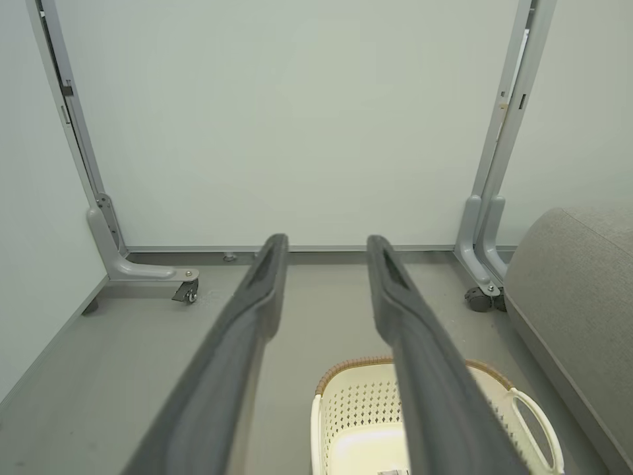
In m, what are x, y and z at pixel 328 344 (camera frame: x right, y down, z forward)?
(0.028, 0.235, 0.721)

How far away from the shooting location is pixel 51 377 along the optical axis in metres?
0.64

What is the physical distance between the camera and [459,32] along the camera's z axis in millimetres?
663

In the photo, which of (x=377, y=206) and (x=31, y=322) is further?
(x=377, y=206)

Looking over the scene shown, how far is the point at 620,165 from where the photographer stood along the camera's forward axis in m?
0.83

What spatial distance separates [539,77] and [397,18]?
0.36 metres

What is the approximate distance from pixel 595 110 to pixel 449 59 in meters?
0.41

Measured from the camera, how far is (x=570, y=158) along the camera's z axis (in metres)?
0.81

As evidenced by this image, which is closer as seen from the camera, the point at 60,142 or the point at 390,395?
the point at 390,395

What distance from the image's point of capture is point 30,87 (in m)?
0.52

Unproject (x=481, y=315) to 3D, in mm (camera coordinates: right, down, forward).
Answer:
(412, 192, 800)

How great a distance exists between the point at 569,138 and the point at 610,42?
8.77 inches

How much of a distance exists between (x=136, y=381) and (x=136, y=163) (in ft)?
1.60

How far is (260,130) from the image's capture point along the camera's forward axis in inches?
29.27

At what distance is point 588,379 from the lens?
48.1 centimetres

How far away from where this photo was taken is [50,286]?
1.954 feet

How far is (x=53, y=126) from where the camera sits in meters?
0.58

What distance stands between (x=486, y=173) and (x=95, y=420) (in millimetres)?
1009

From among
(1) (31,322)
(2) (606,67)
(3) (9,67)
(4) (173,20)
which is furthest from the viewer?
(2) (606,67)

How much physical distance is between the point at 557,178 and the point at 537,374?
517 millimetres

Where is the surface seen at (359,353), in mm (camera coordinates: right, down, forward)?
(93, 248, 699)

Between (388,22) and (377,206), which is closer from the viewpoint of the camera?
(388,22)

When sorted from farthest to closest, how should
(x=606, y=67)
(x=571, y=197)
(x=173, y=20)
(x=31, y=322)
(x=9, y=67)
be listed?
1. (x=571, y=197)
2. (x=606, y=67)
3. (x=173, y=20)
4. (x=31, y=322)
5. (x=9, y=67)
